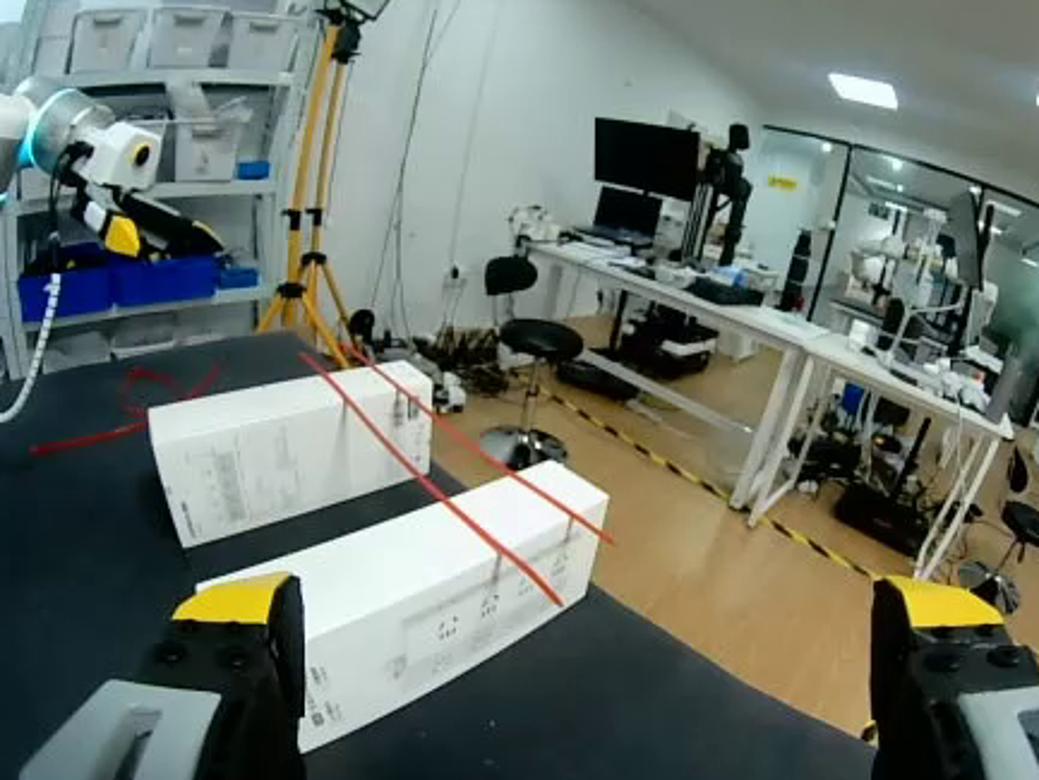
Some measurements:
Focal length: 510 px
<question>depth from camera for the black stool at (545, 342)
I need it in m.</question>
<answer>It's roughly 1.840 m from the lens.</answer>
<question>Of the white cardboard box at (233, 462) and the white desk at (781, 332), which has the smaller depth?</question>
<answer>The white cardboard box is in front.</answer>
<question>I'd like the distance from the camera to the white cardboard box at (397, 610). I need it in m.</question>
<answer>Somewhere near 0.231 m.</answer>
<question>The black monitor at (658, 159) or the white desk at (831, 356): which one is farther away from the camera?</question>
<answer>The black monitor is further away.</answer>
